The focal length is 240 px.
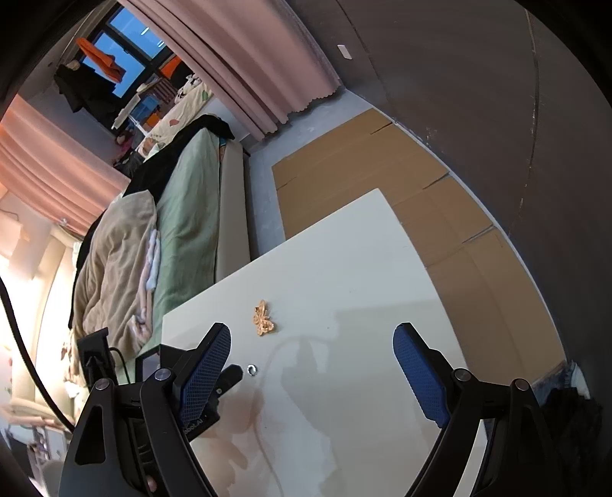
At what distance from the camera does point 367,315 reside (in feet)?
0.668

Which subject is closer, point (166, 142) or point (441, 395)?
point (441, 395)

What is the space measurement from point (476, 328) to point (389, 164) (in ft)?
2.198

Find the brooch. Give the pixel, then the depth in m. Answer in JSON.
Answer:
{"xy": [263, 318], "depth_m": 0.260}

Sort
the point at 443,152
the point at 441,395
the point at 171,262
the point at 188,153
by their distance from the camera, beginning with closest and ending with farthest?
the point at 441,395, the point at 171,262, the point at 443,152, the point at 188,153

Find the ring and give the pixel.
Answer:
(253, 369)

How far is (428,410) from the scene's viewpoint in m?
0.067

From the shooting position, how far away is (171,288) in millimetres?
471

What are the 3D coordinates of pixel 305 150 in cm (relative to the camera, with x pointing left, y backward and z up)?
(1.9, -117.3, 60.5)

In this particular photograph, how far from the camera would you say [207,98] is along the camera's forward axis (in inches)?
46.01

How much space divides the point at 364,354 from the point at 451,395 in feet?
0.438

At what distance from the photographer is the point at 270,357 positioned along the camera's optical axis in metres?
0.239

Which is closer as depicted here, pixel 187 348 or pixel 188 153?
pixel 187 348

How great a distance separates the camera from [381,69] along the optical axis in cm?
64.9

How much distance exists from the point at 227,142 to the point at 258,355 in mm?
1331

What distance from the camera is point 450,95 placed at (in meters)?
0.410

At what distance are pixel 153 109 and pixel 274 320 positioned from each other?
2.472m

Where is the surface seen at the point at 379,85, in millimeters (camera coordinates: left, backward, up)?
(-308, -791, 781)

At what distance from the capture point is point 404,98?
67.5 centimetres
